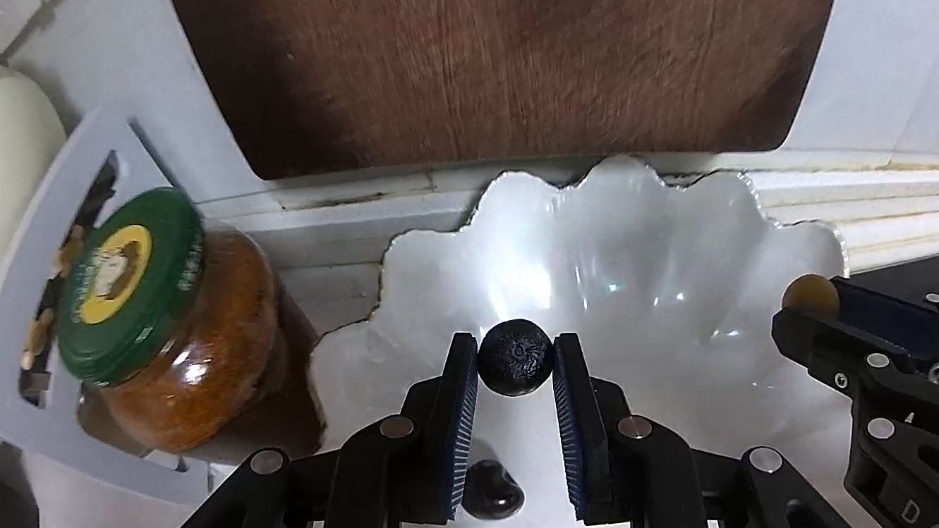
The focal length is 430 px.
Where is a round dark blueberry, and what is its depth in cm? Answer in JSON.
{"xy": [516, 366], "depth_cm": 11.4}
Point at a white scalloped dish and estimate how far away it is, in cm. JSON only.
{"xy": [661, 243], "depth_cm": 23.2}
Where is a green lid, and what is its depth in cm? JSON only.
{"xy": [167, 321], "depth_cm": 10.2}
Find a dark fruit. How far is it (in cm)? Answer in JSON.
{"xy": [493, 490], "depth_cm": 16.5}
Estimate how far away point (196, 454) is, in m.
0.12
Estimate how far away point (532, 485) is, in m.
0.18
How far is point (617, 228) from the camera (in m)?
0.23
